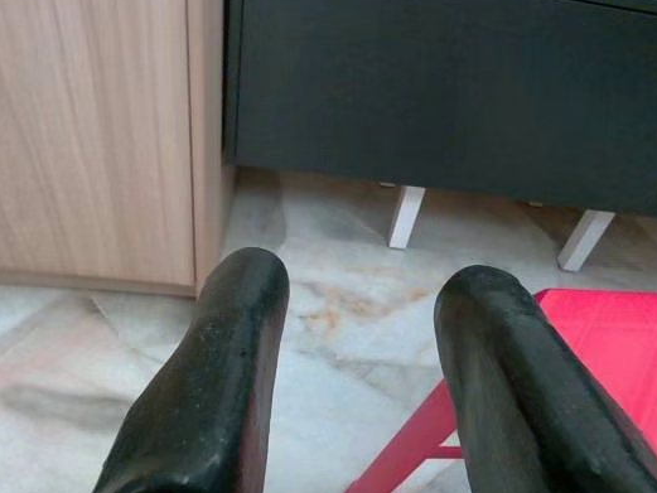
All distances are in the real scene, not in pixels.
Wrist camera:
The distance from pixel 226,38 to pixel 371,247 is 54.4cm.
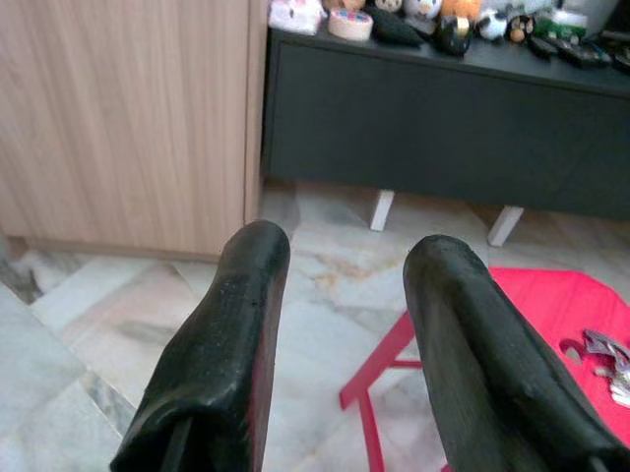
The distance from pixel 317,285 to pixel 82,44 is 73.0cm.
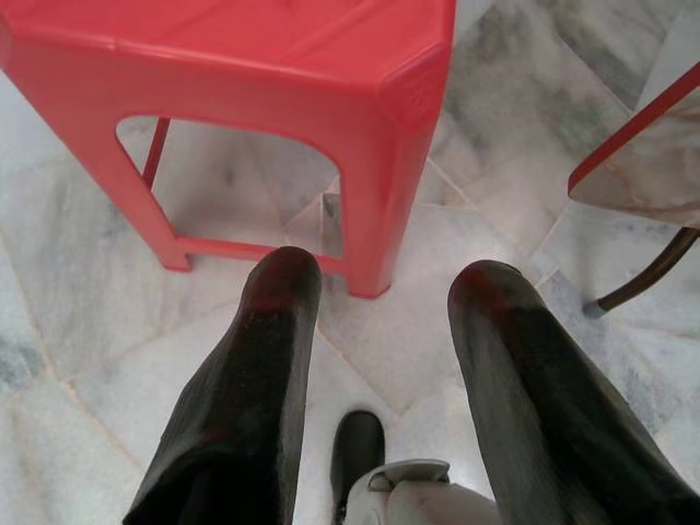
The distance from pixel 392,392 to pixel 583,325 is 31.5cm.
